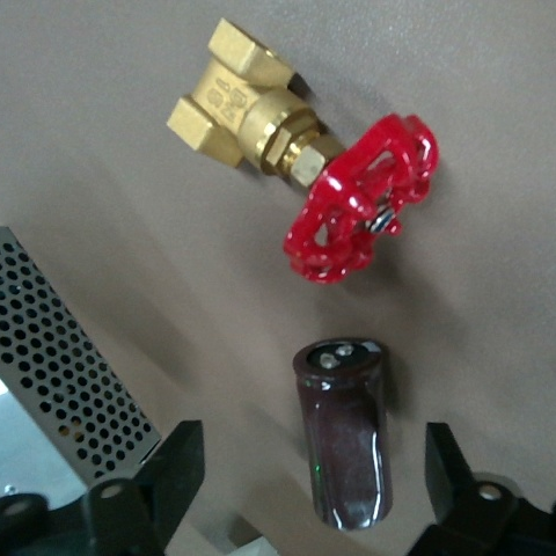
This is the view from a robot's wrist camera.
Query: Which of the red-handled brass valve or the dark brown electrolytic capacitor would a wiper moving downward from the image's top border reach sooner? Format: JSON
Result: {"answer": "the red-handled brass valve"}
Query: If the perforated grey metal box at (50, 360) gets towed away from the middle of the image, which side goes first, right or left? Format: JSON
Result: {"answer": "left"}
